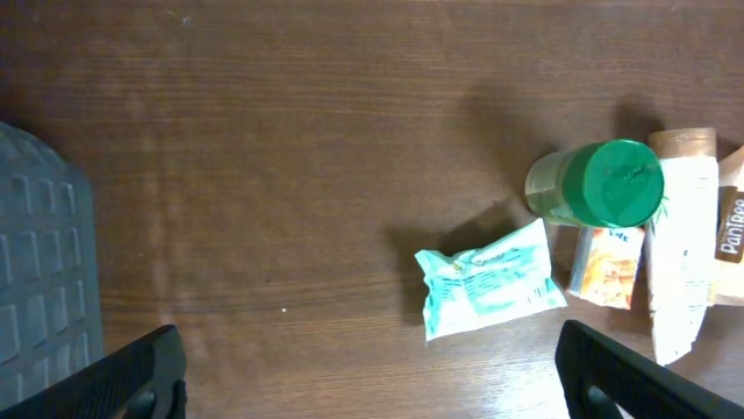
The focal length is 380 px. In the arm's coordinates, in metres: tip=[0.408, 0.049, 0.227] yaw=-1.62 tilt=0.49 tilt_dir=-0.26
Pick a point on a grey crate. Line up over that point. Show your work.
Grey crate: at (50, 303)
Spot straight below the gripper: (340, 254)
Error right in the picture ≈ -0.182 m
Error up in the picture ≈ -0.024 m
Picture right, in the arm's axes = (cos(yaw), sin(yaw)) = (cos(-1.62), sin(-1.62)) = (-0.049, -0.999)
Picture up, in the arm's axes = (-sin(yaw), cos(yaw)) = (0.999, -0.049)
Move = error right × picture right + error up × picture up = -0.182 × (-0.049, -0.999) + (-0.024) × (0.999, -0.049) = (-0.015, 0.183) m
Goal = tip + move = (0.408, 0.049) + (-0.015, 0.183) = (0.393, 0.232) m
Length of the move = √((-0.015)² + 0.183²) = 0.184 m
Already lined up (within 0.02 m)? 0.184 ≥ 0.02, so no
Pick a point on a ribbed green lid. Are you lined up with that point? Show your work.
Ribbed green lid: at (613, 180)
Spot straight below the gripper: (340, 254)
Error right in the picture ≈ 0.193 m
Error up in the picture ≈ 0.061 m
Picture right, in the arm's axes = (cos(yaw), sin(yaw)) = (cos(-1.62), sin(-1.62)) = (-0.049, -0.999)
Picture up, in the arm's axes = (-sin(yaw), cos(yaw)) = (0.999, -0.049)
Move = error right × picture right + error up × picture up = 0.193 × (-0.049, -0.999) + 0.061 × (0.999, -0.049) = (0.051, -0.196) m
Goal = tip + move = (0.408, 0.049) + (0.051, -0.196) = (0.459, -0.147) m
Length of the move = √(0.051² + (-0.196)²) = 0.203 m
Lined up (within 0.02 m)? 0.203 ≥ 0.02, so no
